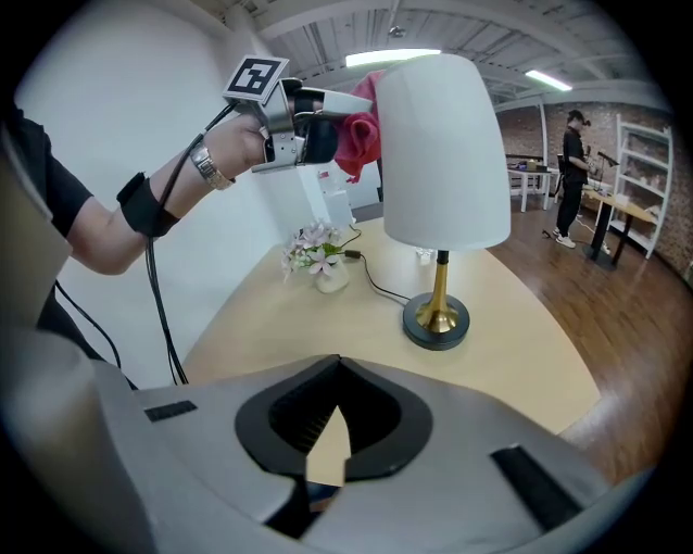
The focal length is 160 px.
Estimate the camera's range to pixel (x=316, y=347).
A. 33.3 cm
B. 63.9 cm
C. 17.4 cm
A
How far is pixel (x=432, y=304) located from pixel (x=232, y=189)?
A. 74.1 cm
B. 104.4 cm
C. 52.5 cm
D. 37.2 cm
B
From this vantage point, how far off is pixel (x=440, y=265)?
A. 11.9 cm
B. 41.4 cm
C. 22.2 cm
C
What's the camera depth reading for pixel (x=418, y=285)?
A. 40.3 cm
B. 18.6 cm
A
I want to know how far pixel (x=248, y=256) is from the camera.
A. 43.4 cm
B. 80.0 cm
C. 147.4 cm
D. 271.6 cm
B
